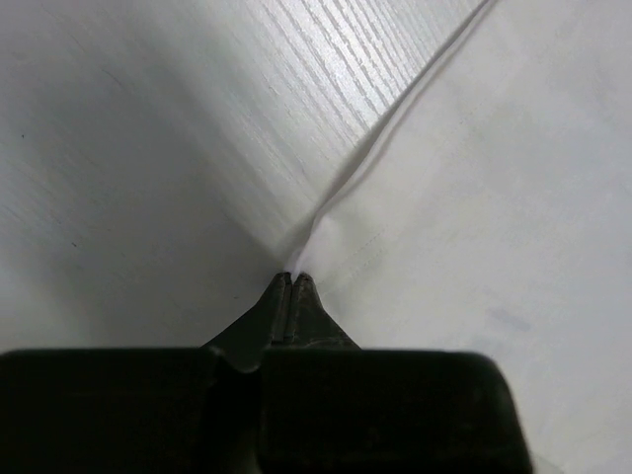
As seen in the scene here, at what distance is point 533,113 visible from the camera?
13.8 cm

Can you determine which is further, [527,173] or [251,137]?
[527,173]

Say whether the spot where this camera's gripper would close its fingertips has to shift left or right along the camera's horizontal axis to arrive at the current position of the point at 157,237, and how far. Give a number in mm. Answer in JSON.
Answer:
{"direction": "left", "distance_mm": 47}

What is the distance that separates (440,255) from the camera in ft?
0.517

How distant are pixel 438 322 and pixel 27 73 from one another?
0.569 feet

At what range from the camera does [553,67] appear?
0.132 m

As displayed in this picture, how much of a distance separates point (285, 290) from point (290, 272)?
0.96 inches

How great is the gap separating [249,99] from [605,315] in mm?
199

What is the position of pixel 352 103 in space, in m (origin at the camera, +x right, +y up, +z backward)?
(0.014, 0.045, -0.126)

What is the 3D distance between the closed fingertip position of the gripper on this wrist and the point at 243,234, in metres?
0.028

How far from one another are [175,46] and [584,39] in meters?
0.134

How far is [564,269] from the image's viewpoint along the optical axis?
17.3 centimetres

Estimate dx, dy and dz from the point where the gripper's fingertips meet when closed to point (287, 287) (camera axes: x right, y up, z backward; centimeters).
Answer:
(-0.1, 0.1, 2.2)

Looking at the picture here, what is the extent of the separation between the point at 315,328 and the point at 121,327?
0.092 meters

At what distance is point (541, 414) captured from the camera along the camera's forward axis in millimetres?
217

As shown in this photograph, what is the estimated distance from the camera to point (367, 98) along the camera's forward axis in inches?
4.95

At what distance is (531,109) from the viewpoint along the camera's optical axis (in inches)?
5.41

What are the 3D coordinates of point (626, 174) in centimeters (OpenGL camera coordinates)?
(13.0, 2.7, -15.7)

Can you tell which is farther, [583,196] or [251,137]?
[583,196]

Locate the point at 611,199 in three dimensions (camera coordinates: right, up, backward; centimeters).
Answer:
(12.8, 1.7, -16.1)

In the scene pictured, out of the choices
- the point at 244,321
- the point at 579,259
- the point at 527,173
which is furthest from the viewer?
the point at 579,259

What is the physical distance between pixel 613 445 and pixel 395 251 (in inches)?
8.82

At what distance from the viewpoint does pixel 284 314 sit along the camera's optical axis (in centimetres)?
10.2

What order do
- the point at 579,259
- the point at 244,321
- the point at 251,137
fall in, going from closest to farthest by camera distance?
the point at 244,321 < the point at 251,137 < the point at 579,259

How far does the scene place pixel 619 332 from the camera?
0.653 ft

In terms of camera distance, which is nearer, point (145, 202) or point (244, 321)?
point (244, 321)

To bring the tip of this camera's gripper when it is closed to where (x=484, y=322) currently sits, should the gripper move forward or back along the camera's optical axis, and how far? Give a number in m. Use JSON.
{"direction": "forward", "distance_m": 0.029}
